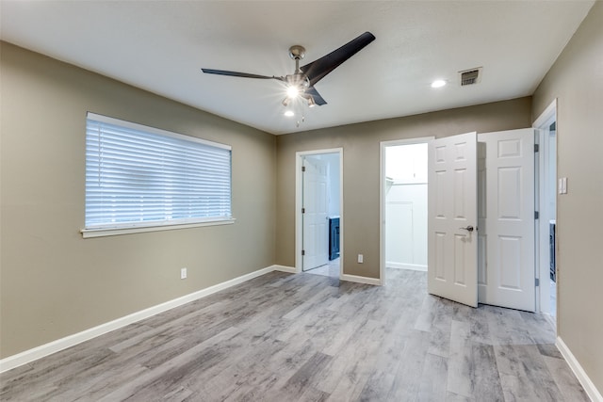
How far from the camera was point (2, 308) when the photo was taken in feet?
6.92

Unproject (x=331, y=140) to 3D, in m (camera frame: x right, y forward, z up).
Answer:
(0.48, 4.60, 0.98)

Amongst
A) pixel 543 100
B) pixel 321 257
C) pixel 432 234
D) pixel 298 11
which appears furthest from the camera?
pixel 321 257

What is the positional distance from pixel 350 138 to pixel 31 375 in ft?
14.0

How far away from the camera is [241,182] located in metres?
4.41

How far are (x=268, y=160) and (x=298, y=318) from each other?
2.83 m

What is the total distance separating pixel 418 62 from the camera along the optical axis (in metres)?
2.48

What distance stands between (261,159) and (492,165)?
10.8 feet

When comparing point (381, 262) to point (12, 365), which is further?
point (381, 262)

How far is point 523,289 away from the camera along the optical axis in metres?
3.17

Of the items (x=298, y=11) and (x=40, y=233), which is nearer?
(x=298, y=11)

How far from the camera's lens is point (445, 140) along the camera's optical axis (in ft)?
11.6

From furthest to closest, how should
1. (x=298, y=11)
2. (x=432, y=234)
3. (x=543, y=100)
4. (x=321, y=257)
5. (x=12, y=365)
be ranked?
1. (x=321, y=257)
2. (x=432, y=234)
3. (x=543, y=100)
4. (x=12, y=365)
5. (x=298, y=11)

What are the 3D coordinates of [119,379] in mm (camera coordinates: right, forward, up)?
(-1280, 1986, -1257)

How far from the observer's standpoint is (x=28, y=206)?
2256 millimetres

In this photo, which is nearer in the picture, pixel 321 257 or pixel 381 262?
pixel 381 262

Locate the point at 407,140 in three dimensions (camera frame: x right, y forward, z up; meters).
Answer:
(1.49, 3.97, 0.85)

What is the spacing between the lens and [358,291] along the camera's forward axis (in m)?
3.88

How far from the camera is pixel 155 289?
3.16 m

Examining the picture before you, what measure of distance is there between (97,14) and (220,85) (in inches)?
47.2

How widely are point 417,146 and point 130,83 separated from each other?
4.36 metres

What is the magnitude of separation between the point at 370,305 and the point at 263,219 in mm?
2294

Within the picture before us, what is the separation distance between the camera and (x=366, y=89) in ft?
10.0
